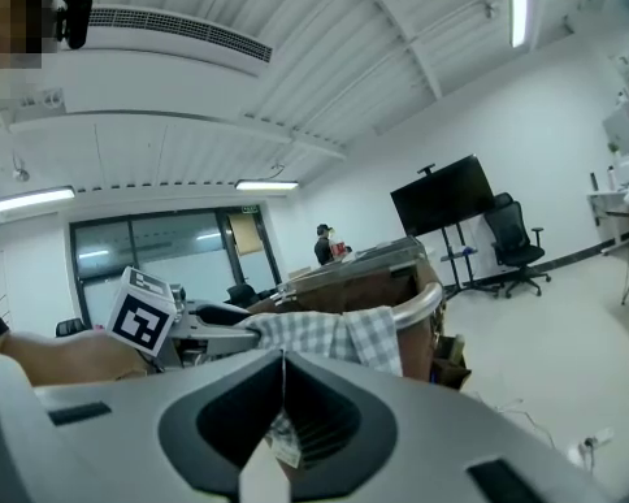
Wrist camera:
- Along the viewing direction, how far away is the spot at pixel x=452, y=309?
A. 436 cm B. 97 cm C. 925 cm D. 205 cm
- D
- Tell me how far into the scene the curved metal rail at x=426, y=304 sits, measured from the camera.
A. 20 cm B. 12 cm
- A
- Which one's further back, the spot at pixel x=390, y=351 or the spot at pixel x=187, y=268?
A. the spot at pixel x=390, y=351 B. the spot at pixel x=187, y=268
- B
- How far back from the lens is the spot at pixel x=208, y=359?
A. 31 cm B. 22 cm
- B
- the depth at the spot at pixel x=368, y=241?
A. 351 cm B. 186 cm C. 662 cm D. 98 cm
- A
